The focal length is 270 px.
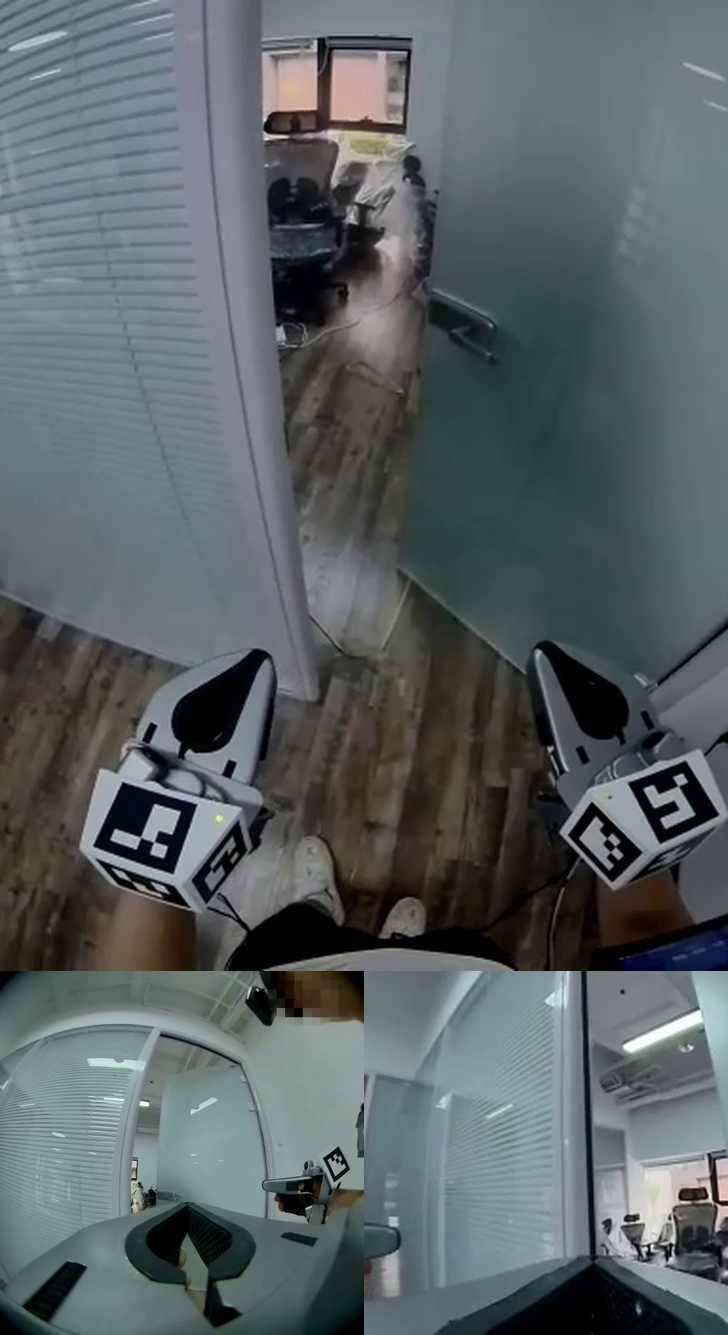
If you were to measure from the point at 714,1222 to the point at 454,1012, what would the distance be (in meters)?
3.186

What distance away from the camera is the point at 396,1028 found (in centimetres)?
242.4

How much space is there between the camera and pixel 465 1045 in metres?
1.208

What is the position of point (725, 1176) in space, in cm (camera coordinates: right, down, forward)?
(292.7, 44.7, 380.2)

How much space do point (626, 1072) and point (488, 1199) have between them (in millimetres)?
3934

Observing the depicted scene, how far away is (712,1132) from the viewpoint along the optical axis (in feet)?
12.544

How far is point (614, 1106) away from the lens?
4.804 m

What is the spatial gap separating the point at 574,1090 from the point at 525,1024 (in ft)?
1.177

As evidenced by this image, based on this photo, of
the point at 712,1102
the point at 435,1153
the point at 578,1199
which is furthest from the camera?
the point at 712,1102

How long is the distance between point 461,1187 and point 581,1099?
0.689m

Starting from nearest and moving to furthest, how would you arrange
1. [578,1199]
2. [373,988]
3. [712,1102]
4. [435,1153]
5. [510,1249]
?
[578,1199] < [510,1249] < [435,1153] < [373,988] < [712,1102]

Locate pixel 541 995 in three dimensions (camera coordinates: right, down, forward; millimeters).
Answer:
(-24, -467, 715)

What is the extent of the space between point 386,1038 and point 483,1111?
2.195m

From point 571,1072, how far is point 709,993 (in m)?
0.663

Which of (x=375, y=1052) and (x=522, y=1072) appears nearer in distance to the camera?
(x=522, y=1072)

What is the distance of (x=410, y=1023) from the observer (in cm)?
249.9

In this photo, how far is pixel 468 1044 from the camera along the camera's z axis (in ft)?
3.862

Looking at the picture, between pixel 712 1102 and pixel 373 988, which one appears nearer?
pixel 373 988

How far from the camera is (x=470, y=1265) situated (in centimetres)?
95.5

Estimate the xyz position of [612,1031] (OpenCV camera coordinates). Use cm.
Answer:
(96.2, -181.1, 364.1)

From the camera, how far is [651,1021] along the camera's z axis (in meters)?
3.167

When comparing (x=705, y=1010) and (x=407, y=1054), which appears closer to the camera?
(x=705, y=1010)

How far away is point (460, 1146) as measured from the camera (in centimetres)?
109.7
